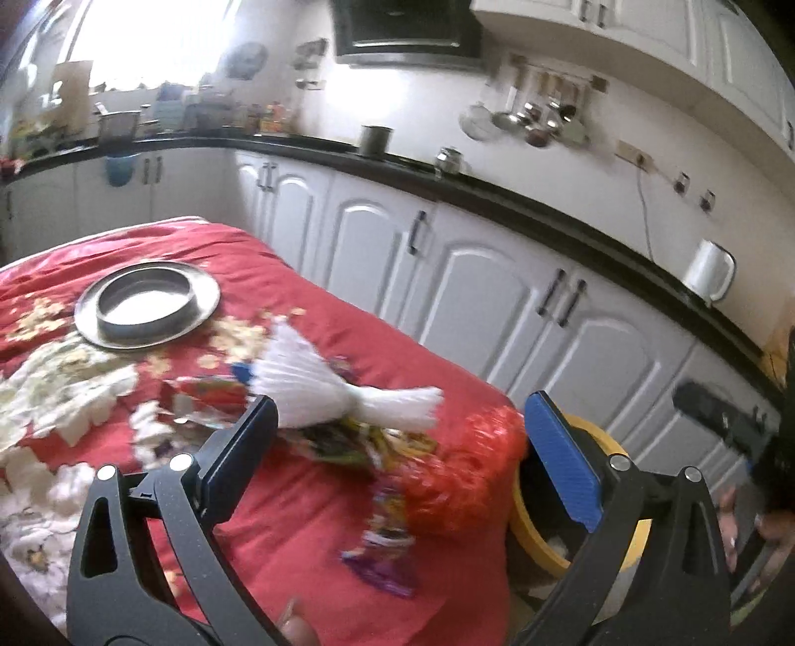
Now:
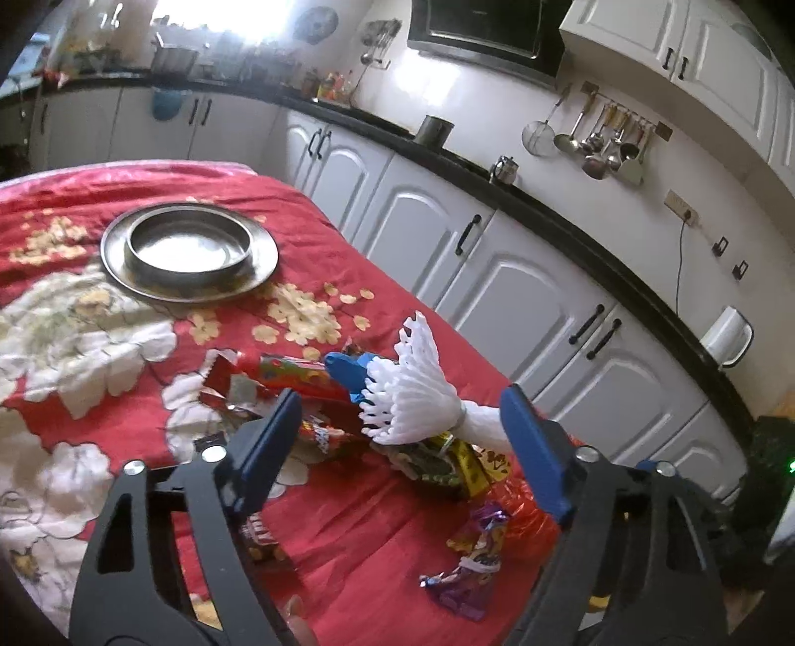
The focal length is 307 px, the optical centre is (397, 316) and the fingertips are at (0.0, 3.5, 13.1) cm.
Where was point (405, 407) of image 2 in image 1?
[277, 396]
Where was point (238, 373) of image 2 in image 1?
[178, 393]
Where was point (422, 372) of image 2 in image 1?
[292, 365]
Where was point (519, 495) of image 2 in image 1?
[427, 471]
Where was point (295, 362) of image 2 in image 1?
[224, 378]
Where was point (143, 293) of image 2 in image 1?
[110, 346]
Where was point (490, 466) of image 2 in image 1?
[406, 446]
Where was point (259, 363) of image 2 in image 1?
[196, 384]
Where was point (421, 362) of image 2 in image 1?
[290, 357]
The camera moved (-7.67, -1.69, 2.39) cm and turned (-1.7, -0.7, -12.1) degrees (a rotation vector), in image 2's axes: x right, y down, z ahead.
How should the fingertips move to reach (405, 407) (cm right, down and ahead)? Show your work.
Match in image 1: (277, 396)
Lens distortion: too large to triangulate
Estimated depth ≈ 13.3 cm
Right of the camera ≈ 0.4 cm
Down from the camera ≈ 4.1 cm
Offset = (right, down, depth) − fingertips = (0.4, 4.1, 13.3) − (0.0, 3.5, 13.1) = (0.4, 0.6, 0.2) cm
Between the fingers? yes
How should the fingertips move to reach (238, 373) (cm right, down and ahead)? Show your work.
Match in image 1: (178, 393)
Lens distortion: too large to triangulate
Estimated depth ≈ 16.2 cm
Right of the camera ≈ -9.4 cm
Down from the camera ≈ 3.4 cm
Offset = (right, down, depth) − fingertips = (-9.4, 3.4, 16.2) − (0.0, 3.5, 13.1) = (-9.4, -0.1, 3.1) cm
Between the fingers? no
